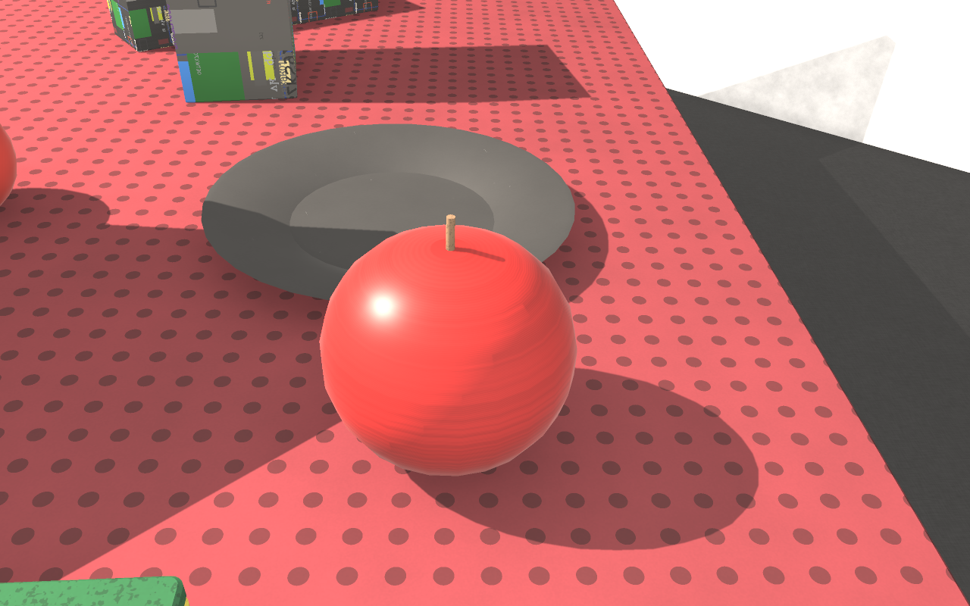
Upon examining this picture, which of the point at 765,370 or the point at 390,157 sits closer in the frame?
the point at 765,370

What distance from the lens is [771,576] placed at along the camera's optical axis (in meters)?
0.219

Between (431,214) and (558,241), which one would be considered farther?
(431,214)

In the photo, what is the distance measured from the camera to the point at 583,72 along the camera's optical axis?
548mm

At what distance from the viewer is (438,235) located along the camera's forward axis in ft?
0.741

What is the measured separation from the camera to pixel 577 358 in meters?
0.294

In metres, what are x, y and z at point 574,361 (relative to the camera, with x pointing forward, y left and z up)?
(0.232, -0.027, -0.017)

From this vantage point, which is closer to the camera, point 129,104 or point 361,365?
point 361,365

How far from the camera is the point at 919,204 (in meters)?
1.876

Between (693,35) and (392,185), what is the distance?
2.168 m

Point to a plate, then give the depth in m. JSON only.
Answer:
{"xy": [374, 196], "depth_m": 0.382}

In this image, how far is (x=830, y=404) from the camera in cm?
27.8

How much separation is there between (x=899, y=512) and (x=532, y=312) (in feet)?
0.434

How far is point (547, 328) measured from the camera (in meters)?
0.214

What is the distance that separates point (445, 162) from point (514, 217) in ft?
0.211

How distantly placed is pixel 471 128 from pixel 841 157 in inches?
74.49

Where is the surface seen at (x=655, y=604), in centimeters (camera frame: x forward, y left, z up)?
(21.1, -4.6, -8.1)

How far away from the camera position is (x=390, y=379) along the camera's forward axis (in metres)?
0.204
